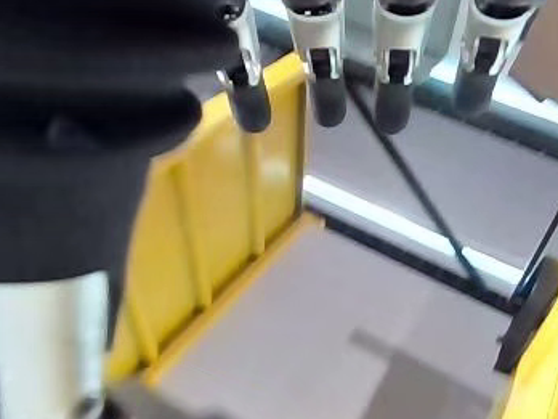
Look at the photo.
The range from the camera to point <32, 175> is 5.9 cm.
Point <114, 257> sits 7.5 cm from the camera.
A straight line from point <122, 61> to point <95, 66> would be 0.3 cm long.
